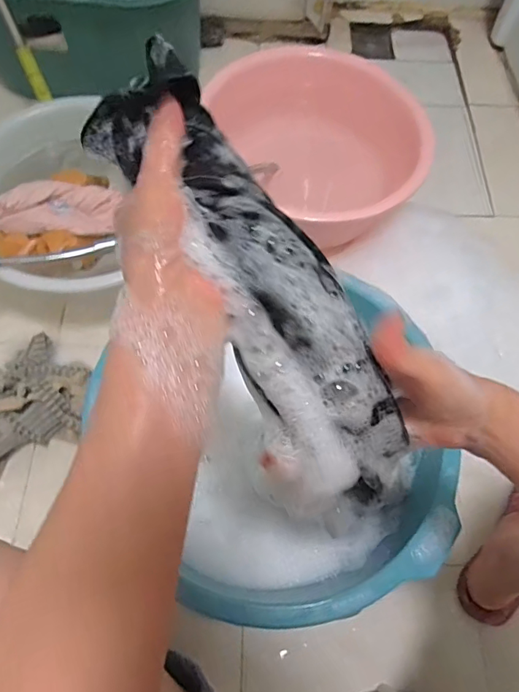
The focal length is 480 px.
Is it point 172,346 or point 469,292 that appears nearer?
point 172,346

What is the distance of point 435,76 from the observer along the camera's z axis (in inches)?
38.03

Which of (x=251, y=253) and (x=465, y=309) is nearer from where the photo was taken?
(x=251, y=253)

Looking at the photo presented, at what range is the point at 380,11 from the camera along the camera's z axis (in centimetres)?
102.2

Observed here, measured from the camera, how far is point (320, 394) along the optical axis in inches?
10.59

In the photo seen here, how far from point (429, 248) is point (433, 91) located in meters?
0.43

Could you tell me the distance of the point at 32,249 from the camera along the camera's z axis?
0.68 metres

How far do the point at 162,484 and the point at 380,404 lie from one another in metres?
0.14

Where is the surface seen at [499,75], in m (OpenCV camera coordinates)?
(0.508, -0.572, 1.005)

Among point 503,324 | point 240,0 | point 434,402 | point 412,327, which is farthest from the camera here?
point 240,0

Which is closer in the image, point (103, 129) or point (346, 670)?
point (103, 129)

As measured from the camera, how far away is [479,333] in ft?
2.40

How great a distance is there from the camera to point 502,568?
58.5 centimetres

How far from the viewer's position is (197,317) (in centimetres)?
23.3

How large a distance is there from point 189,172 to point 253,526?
0.41m

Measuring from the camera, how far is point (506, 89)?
0.99 meters

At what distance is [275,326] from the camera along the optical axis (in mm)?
249

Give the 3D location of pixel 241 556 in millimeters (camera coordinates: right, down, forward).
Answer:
(-20, 228, 513)

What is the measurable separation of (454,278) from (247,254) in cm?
60.9

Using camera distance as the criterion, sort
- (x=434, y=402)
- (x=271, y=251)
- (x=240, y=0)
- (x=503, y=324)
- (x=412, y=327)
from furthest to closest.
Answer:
1. (x=240, y=0)
2. (x=503, y=324)
3. (x=412, y=327)
4. (x=434, y=402)
5. (x=271, y=251)

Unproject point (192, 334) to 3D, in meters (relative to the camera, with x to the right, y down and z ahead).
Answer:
(-0.032, -0.006, 0.229)

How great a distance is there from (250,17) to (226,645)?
1129 millimetres

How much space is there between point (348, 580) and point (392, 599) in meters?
0.16
